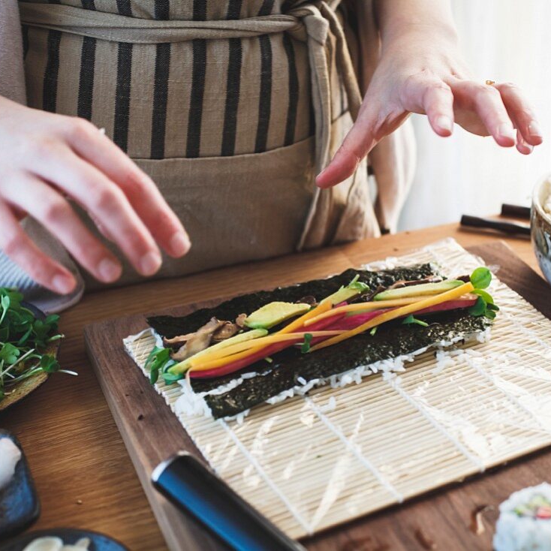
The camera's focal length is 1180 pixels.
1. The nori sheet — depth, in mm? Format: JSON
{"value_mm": 622}
